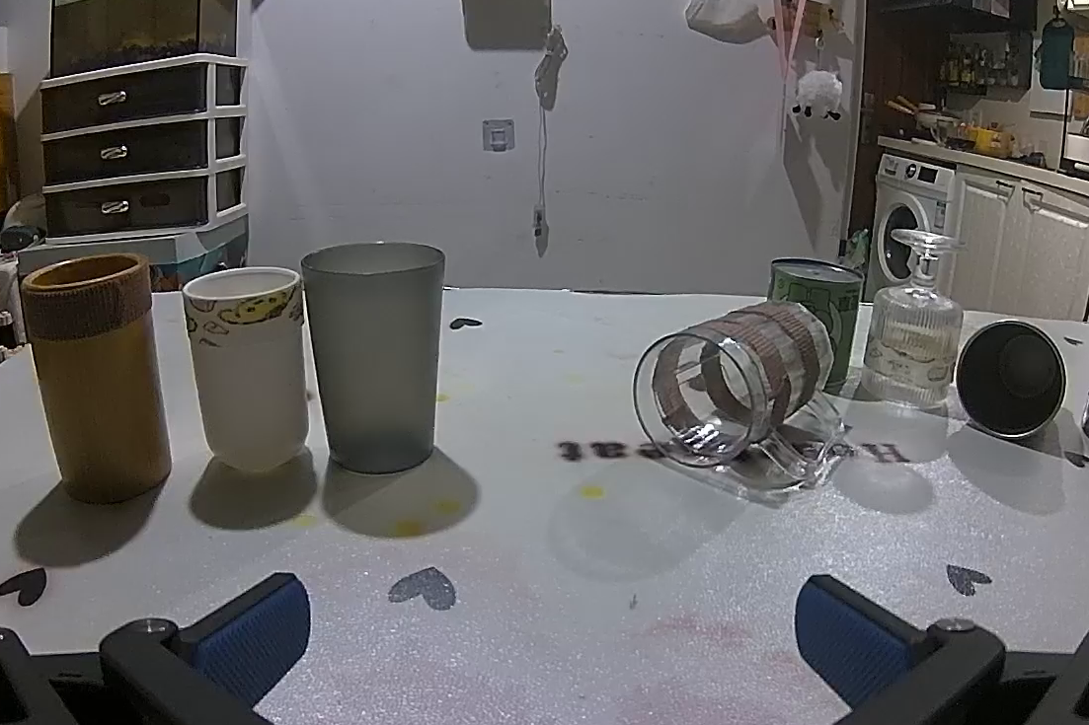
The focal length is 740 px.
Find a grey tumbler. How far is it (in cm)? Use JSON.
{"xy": [375, 297], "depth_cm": 33.9}
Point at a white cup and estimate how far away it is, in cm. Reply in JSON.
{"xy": [244, 315], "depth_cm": 32.6}
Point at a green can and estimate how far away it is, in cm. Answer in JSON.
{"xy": [825, 288], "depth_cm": 48.2}
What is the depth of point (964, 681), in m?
0.075
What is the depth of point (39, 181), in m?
1.154
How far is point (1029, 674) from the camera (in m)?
0.079
